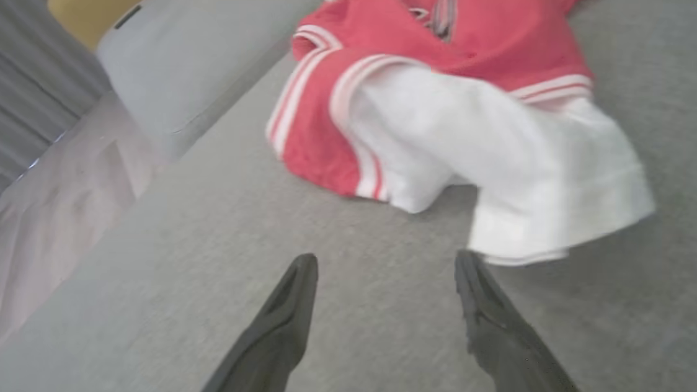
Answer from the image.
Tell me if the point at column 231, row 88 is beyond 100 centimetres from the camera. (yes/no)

no

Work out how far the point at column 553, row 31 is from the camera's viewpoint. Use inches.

5.5

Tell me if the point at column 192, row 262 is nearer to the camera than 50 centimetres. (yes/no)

yes

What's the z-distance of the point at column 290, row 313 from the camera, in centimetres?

8.1

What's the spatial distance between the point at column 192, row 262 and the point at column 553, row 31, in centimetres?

21.6

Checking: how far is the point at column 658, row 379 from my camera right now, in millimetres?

83

